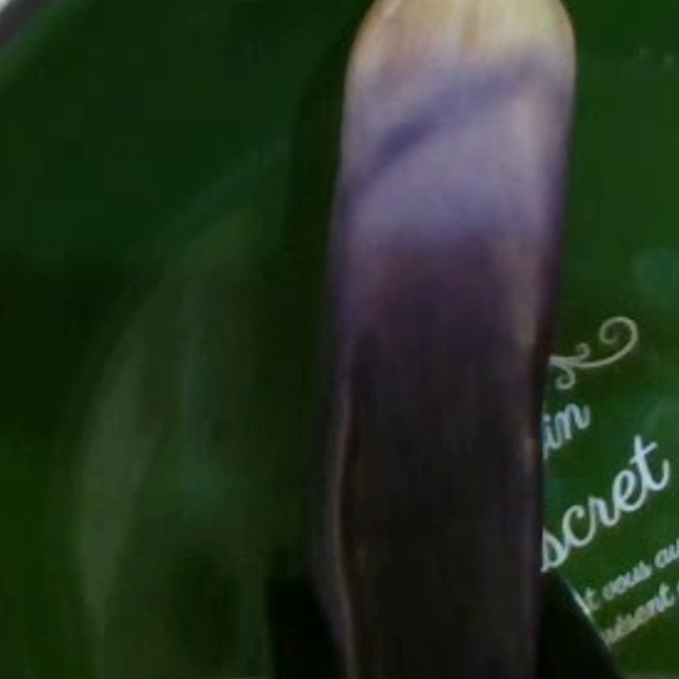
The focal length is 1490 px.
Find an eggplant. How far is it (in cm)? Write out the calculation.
Position in the image: (449, 201)
Edge pixels: (324, 356), (545, 358)
Size in the image = √((545 - 324)² + (358 - 356)²) = 221 px
Actual size ≈ 2.3 cm
Distance = focal length × actual size / size in the image = 1490 × 2.3 / 221 = 15.5 cm
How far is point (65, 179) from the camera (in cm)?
22.9
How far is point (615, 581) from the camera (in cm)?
23.1
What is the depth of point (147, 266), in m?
0.238
